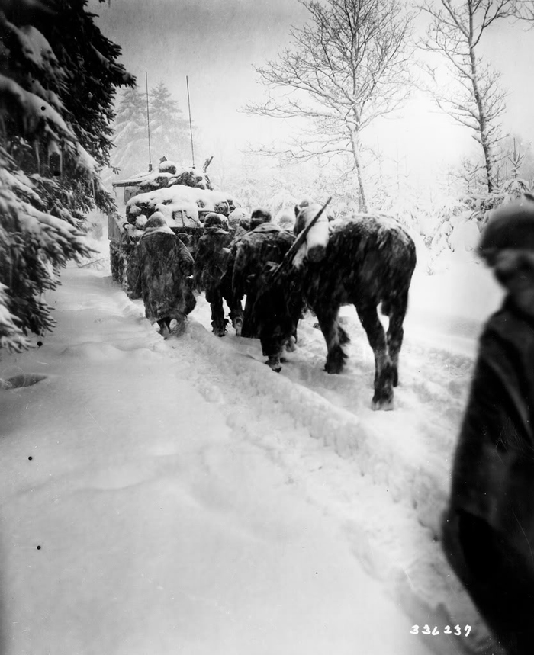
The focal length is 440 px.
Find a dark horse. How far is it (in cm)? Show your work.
Location: (364, 285)
Edge pixels: (349, 218), (384, 409)
Size in pixels = sqrt((384 - 349)^2 + (409 - 218)^2) = 194 px
Actual size: about 159.2 cm
Depth = focal length * actual size / size in pixels = 440 * 159.2 / 194 = 361.1 cm
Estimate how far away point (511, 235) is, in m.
2.140
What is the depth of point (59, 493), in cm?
248.0
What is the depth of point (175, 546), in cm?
236.0
